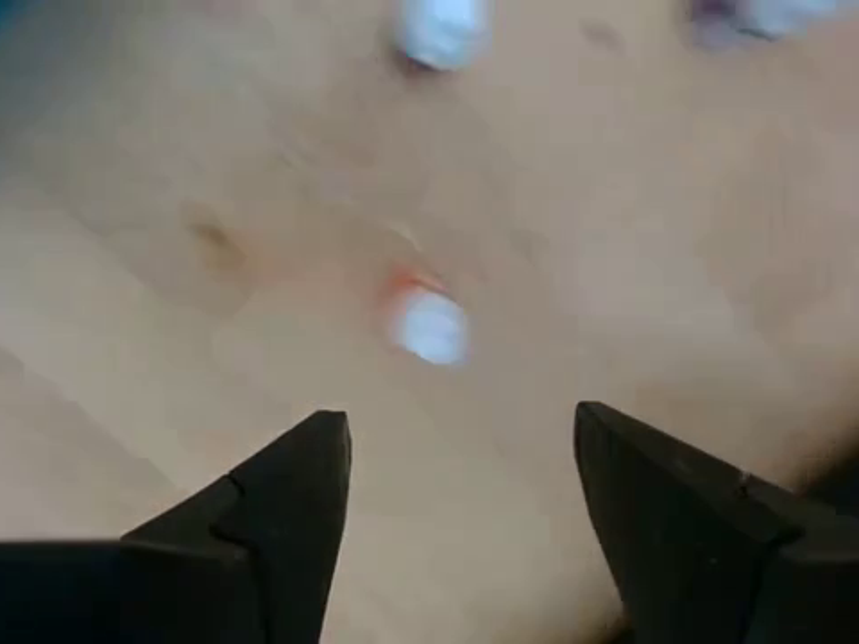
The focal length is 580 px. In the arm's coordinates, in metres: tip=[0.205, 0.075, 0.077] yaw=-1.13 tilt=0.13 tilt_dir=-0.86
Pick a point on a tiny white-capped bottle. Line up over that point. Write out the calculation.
Tiny white-capped bottle: at (430, 330)
Spot straight below the gripper: (408, 297)
Offset right in the image ≈ 0.006 m
Offset up in the image ≈ -0.011 m
Image right, in the arm's axes = (cos(yaw), sin(yaw)) = (cos(-1.13), sin(-1.13)) = (0.427, -0.904)
Image up, in the arm's axes = (-sin(yaw), cos(yaw)) = (0.904, 0.427)
Move = offset right × image right + offset up × image up = 0.006 × (0.427, -0.904) + (-0.011) × (0.904, 0.427) = (-0.007, -0.010) m
New position = tip + move = (0.205, 0.075) + (-0.007, -0.010) = (0.198, 0.065) m
Length of the move = √((-0.007)² + (-0.010)²) = 0.012 m
Lined up before moving (within 0.02 m)? 0.012 < 0.02, so yes
